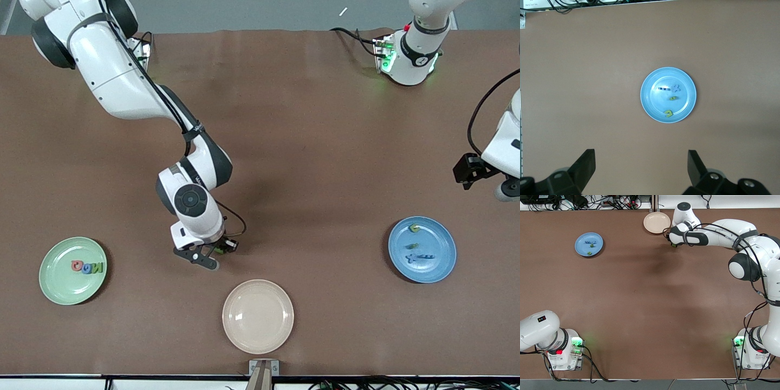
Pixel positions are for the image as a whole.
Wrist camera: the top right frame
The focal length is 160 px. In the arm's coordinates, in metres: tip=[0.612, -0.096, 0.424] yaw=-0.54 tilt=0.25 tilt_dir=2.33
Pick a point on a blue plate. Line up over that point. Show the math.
Blue plate: pixel (668, 95)
Spot straight below the gripper: (676, 113)
Gap right in the image ≈ -0.026 m
Gap up in the image ≈ 0.066 m
Image right, in the arm's axes = (cos(yaw), sin(yaw)) = (cos(-0.54), sin(-0.54)) = (0.858, -0.514)
Image up, in the arm's axes = (-sin(yaw), cos(yaw)) = (0.514, 0.858)
Move = gap right × image right + gap up × image up = -0.026 × (0.858, -0.514) + 0.066 × (0.514, 0.858) = (0.012, 0.070) m
New position = tip + move = (0.612, -0.096) + (0.012, 0.070) = (0.624, -0.026) m
Length of the move = √(0.012² + 0.070²) = 0.071 m
Lined up already (within 0.02 m)? 0.071 ≥ 0.02, so no
